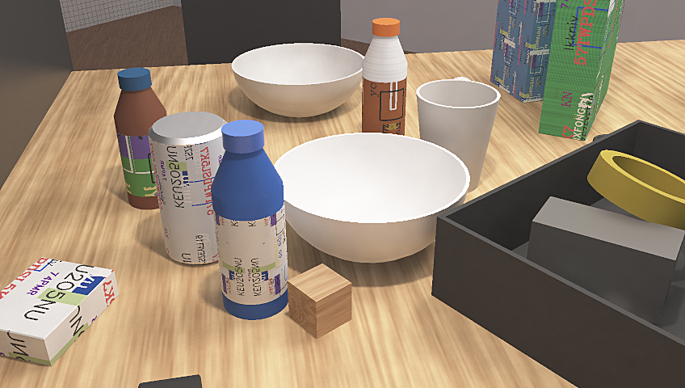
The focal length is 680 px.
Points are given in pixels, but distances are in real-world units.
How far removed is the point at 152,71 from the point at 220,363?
2.277 feet

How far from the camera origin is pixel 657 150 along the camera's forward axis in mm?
684

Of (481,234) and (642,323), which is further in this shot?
(481,234)

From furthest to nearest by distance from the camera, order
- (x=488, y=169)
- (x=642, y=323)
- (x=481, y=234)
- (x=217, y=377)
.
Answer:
1. (x=488, y=169)
2. (x=481, y=234)
3. (x=217, y=377)
4. (x=642, y=323)

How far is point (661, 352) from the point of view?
40.6cm

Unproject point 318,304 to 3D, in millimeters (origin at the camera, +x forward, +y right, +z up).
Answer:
(499, -18, -81)

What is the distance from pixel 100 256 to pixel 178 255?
7.7cm

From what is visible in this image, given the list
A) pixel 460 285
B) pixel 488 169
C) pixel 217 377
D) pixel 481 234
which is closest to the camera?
pixel 217 377

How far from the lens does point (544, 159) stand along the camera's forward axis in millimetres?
784

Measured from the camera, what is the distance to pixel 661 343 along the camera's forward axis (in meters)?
0.41

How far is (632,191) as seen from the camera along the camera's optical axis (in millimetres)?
534

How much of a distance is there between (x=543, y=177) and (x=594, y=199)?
0.12 m

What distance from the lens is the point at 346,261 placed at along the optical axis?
60.3cm

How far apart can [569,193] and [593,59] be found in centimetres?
22.0

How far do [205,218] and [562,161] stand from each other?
321 millimetres

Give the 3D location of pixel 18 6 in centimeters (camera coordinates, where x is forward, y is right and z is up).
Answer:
(83.6, -39.8, 23.1)

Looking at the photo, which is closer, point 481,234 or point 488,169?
point 481,234

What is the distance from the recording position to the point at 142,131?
2.119ft

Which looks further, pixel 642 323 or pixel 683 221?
pixel 683 221

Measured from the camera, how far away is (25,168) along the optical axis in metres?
0.77

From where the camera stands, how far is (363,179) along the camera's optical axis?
68.5cm

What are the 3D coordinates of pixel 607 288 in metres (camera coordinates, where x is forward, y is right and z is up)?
(0.525, 0.205, -0.073)

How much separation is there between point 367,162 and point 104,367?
1.049ft
